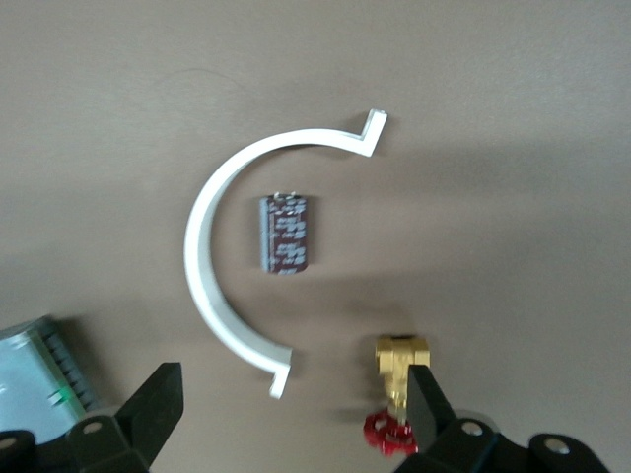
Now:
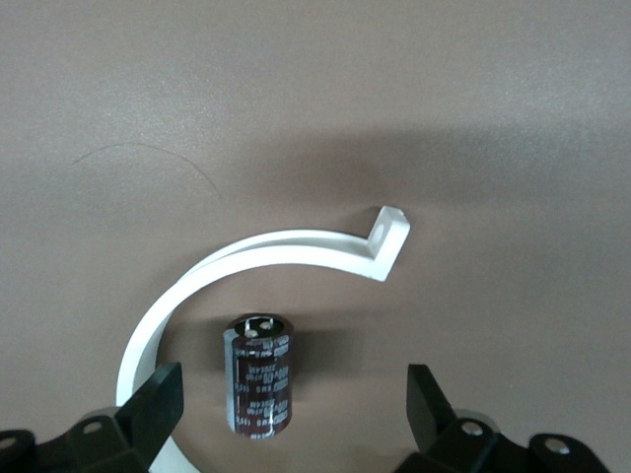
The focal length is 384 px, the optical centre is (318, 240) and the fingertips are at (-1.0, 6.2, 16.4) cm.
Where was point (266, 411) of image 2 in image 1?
[290, 252]
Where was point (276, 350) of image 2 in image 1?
[296, 207]
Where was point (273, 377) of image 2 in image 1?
[294, 227]
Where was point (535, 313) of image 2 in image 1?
[488, 193]
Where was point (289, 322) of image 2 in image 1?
[306, 196]
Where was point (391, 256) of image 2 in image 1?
[375, 136]
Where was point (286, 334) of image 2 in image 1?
[303, 198]
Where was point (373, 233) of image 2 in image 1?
[364, 129]
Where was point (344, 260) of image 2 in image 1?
[342, 141]
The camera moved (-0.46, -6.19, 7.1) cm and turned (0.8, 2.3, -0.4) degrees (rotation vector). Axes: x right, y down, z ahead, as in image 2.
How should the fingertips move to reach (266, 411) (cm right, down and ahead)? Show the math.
Same point in image 1: (290, 252)
Lens distortion: small
Corrected for the turn = (290, 252) rotated by (-0.8, -2.3, 0.4) degrees = (274, 257)
Shift in y = 257 - 411 = -154 px
Pixels from centre = 257 - 240 = 17 px
Depth = (focal length * move down - pixels from centre * move ahead) / shift = (384 * (-6.19) - 17 * 7.1) / (-154) = (-2376.96 - 120.7) / (-154) = -2497.66 / (-154) = 16.2 cm
Right of the camera = (x - centre x) * depth / focal length = (266 - 318) * 16.2 / 384 = -2.2 cm
Down from the camera = (y - centre y) * depth / focal length = (411 - 240) * 16.2 / 384 = 7.2 cm
From the fingertips = (right, down, depth) - fingertips = (-2.2, 7.2, 16.2) - (-1.0, 6.2, 16.4) = (-1.2, 1.0, -0.2) cm
Between the fingers? yes
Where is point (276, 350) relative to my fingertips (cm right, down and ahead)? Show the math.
Same point in image 1: (296, 207)
Lens distortion: small
Corrected for the turn = (296, 207) rotated by (-0.8, -2.3, 0.4) degrees = (281, 212)
Shift in y = 212 - 350 = -138 px
Pixels from centre = 212 - 240 = -28 px
Depth = (focal length * move down - pixels from centre * move ahead) / shift = (384 * (-6.19) - (-28) * 7.1) / (-138) = (-2376.96 - (-198.8)) / (-138) = -2178.16 / (-138) = 15.8 cm
Right of the camera = (x - centre x) * depth / focal length = (276 - 318) * 15.8 / 384 = -1.7 cm
Down from the camera = (y - centre y) * depth / focal length = (350 - 240) * 15.8 / 384 = 4.5 cm
From the fingertips = (right, down, depth) - fingertips = (-1.7, 4.5, 15.8) - (-1.0, 6.2, 16.4) = (-0.7, -1.7, -0.6) cm
Between the fingers? maybe
